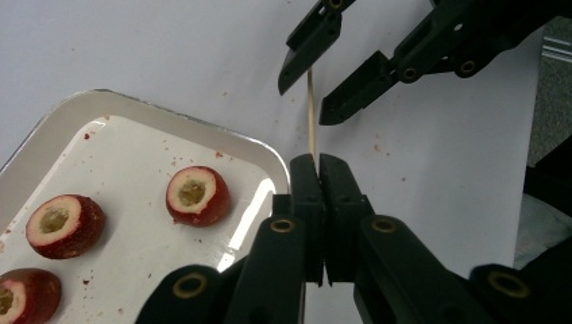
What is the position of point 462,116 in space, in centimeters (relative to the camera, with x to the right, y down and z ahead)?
(10.7, -2.8, 17.8)

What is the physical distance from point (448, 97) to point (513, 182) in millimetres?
61

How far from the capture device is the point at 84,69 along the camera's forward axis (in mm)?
203

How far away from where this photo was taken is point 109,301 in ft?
0.470

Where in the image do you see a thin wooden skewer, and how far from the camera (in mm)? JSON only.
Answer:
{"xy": [310, 114], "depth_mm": 166}

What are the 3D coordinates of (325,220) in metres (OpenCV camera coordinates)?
(0.010, 0.015, 0.075)

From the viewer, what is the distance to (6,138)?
0.605ft

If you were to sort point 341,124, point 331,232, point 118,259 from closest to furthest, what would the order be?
1. point 331,232
2. point 118,259
3. point 341,124

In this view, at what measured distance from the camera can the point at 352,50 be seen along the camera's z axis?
7.90 inches

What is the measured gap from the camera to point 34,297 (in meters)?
0.130

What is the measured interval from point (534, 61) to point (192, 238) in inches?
9.46

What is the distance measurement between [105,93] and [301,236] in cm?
16.5

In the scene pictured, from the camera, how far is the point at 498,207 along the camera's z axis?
156mm

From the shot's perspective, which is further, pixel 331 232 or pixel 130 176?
pixel 130 176

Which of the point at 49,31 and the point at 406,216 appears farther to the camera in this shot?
the point at 49,31

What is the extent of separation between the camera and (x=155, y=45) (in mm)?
210

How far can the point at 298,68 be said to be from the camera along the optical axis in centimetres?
13.3

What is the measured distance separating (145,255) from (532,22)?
0.643ft
